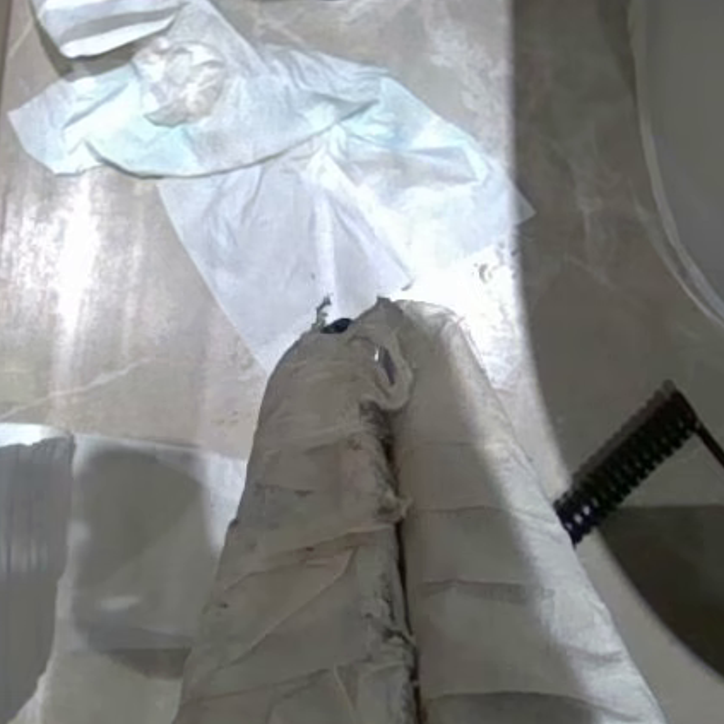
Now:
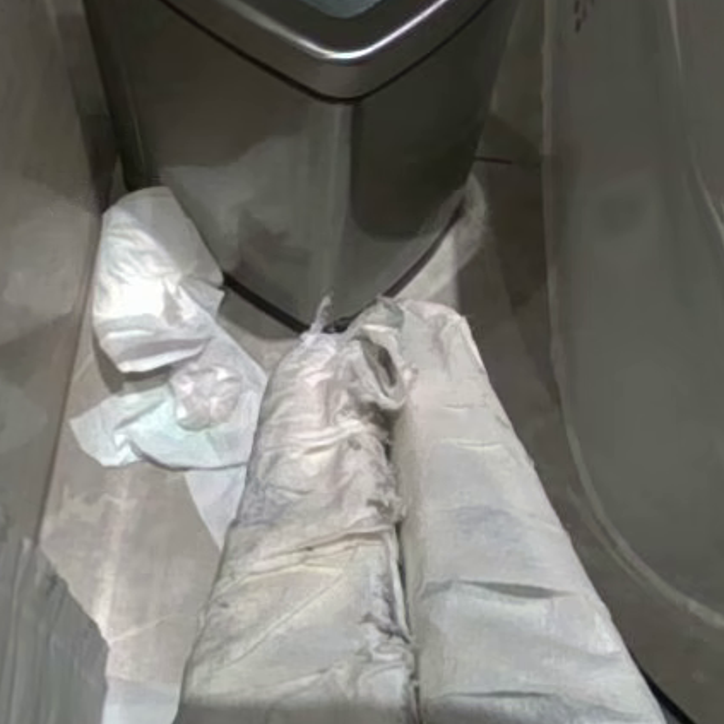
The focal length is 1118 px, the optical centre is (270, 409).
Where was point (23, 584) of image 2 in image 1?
out of view
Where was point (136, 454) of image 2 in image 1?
[94, 158]
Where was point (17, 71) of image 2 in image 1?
out of view
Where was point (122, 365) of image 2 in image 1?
[68, 47]
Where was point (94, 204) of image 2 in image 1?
out of view
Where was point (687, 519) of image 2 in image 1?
out of view
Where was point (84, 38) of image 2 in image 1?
out of view
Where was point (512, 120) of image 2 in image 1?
out of view
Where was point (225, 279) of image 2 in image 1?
out of view
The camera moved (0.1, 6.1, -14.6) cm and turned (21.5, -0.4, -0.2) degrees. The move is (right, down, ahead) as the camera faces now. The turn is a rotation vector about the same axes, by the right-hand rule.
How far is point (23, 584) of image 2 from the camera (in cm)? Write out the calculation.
Same point in image 1: out of view, so can't triangulate
Depth ≈ 37.6 cm
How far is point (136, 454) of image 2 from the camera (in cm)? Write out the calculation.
Same point in image 1: (94, 158)
Lens distortion: small
Corrected for the turn = (94, 158) rotated by (-21.5, 0.4, 0.2) degrees = (104, 582)
Parallax in y = 582 - 454 = 128 px
Pixels from centre = 582 - 409 = 173 px
Depth = (focal length × move down - pixels from centre × move ahead) / parallax = (1118 × 6.1 - 173 × (-14.6)) / 128 = (6819.8 - (-2525.8)) / 128 = 9345.6 / 128 = 73.0 cm
